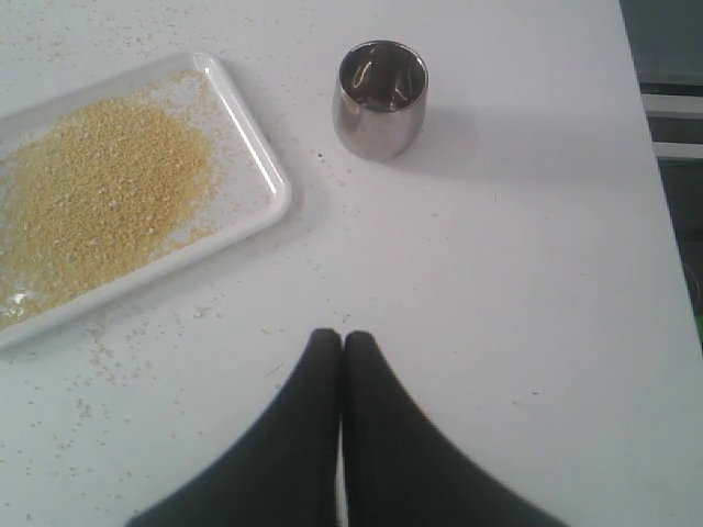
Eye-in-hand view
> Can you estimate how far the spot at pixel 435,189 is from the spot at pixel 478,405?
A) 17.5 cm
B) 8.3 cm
A
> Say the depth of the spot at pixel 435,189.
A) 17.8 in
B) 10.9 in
A
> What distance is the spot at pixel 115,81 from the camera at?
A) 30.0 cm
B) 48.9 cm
B
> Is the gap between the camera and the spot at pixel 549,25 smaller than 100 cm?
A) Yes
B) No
A
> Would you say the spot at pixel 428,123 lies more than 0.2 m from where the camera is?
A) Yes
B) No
A
